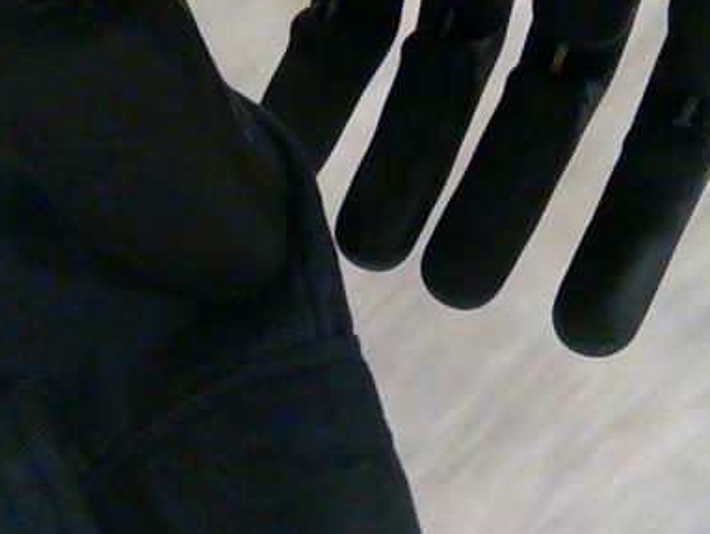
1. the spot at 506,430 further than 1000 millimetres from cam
Nope.
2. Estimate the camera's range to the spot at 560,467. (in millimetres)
Its depth is about 567 millimetres.
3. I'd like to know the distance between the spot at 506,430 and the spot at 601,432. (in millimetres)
Around 74 millimetres.
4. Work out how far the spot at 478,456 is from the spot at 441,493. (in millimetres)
Around 45 millimetres, point to point.
